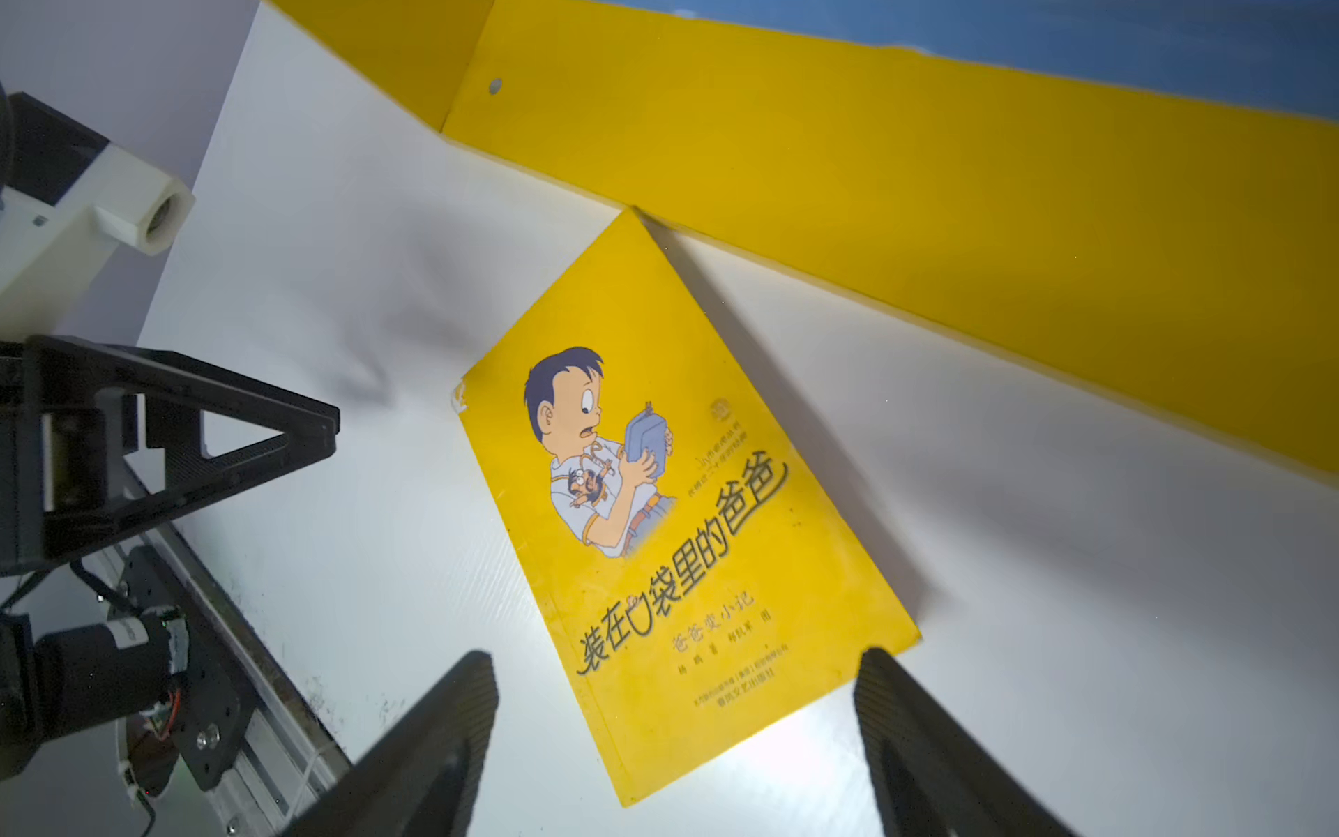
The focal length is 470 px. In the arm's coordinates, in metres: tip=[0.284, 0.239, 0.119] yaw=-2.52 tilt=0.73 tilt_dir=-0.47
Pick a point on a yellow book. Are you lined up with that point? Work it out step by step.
Yellow book: pixel (713, 594)
Where the gripper would land if it went straight down: (769, 591)
Offset right in the image ≈ -0.023 m
Offset up in the image ≈ -0.003 m
Image right, in the arm's axes = (cos(yaw), sin(yaw)) = (cos(-2.52), sin(-2.52)) = (-0.813, -0.582)
Image up, in the arm's axes = (-sin(yaw), cos(yaw)) = (0.582, -0.813)
Move = offset right * image right + offset up * image up = -0.023 * (-0.813, -0.582) + (-0.003) * (0.582, -0.813) = (0.017, 0.016) m
Target = tip + move = (0.284, 0.239) + (0.017, 0.016) = (0.301, 0.255) m
Distance to move = sqrt(0.017^2 + 0.016^2) = 0.023 m
Lined up (within 0.02 m)? 0.023 >= 0.02, so no
